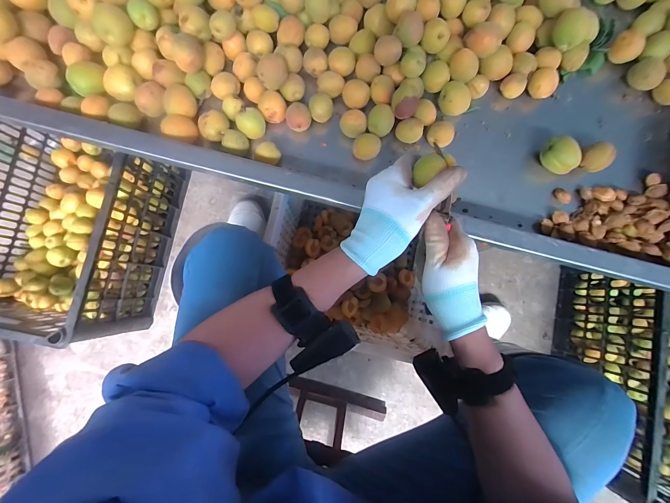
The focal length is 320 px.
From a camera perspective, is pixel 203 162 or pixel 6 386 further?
pixel 6 386

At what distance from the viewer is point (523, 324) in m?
0.827

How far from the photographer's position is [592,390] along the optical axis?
1.168ft

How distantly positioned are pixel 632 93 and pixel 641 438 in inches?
23.55

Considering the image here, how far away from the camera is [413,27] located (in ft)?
1.385

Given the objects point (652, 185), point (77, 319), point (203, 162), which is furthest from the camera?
point (77, 319)

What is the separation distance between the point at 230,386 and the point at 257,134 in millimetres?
318

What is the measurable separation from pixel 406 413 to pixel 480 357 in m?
0.562

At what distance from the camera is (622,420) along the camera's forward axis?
34.6 centimetres

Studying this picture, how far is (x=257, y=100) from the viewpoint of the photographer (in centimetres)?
44.0

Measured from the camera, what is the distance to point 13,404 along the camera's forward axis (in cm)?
75.3

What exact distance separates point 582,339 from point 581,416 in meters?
0.514

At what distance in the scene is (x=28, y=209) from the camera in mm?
761

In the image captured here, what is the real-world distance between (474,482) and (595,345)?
588mm

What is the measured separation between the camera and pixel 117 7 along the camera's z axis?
16.38 inches

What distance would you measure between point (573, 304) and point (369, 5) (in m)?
0.833

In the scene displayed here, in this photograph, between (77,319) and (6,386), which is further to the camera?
(6,386)

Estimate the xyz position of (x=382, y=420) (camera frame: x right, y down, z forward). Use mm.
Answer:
(116, 408, 771)

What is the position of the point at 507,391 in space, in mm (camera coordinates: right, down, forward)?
(174, 141, 321)

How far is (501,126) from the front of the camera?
46.6cm

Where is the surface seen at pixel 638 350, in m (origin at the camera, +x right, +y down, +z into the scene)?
(0.693, 0.225, 0.728)

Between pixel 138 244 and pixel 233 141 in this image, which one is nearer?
pixel 233 141

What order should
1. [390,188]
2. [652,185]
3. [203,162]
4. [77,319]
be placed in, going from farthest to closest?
[77,319], [652,185], [203,162], [390,188]
